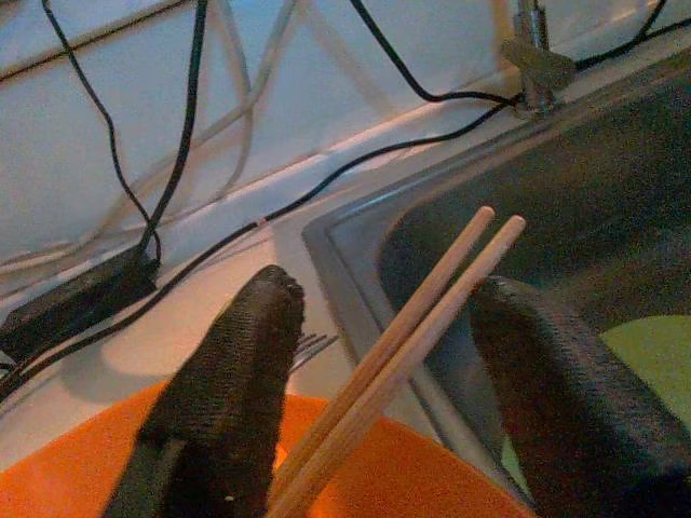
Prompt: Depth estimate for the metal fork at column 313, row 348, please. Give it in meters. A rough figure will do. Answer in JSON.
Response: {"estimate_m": 0.26}

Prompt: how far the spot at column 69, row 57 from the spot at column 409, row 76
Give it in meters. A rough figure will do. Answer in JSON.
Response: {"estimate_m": 0.27}

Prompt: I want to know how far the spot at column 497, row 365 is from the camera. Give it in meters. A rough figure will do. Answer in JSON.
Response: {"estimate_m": 0.09}

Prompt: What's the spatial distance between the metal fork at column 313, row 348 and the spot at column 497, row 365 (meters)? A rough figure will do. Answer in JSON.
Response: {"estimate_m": 0.18}

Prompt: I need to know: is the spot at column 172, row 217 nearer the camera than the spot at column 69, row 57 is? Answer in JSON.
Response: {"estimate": false}

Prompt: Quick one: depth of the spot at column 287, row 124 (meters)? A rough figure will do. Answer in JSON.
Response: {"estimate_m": 0.42}

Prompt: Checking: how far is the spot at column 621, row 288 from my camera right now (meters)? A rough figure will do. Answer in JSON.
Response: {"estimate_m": 0.43}

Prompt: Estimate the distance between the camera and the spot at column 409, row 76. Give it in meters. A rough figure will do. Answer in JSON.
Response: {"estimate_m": 0.35}

